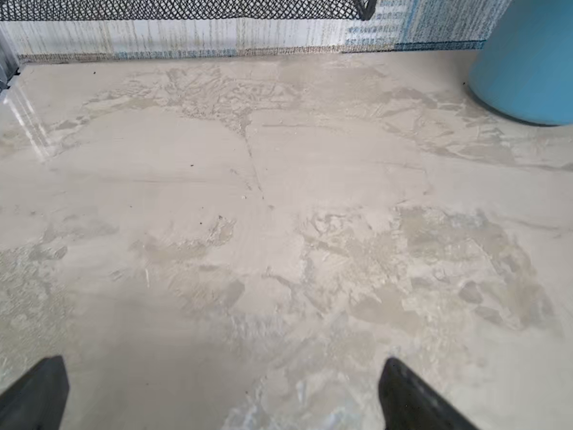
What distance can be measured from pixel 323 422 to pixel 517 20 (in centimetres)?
31.9

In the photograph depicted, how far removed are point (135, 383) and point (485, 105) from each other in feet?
1.211

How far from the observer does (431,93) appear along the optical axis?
35.3 cm

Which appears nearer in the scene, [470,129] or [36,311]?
[36,311]

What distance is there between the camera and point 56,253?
0.635ft

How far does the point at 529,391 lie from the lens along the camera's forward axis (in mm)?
195

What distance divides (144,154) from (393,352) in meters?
0.220

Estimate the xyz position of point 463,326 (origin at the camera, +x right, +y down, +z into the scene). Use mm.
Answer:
(95, 57, 210)

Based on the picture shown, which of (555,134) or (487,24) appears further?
(487,24)

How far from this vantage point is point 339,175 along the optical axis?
0.269m

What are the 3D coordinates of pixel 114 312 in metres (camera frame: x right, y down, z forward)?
(-0.102, 0.054, 0.179)

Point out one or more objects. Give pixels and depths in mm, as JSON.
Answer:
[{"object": "desk", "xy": [225, 212], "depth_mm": 233}]

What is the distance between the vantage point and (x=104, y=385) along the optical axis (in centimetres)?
15.8

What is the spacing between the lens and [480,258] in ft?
0.788

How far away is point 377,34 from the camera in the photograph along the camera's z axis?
423mm

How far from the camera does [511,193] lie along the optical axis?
279 millimetres

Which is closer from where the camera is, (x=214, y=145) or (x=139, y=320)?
(x=139, y=320)

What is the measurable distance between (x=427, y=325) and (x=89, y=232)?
8.63 inches
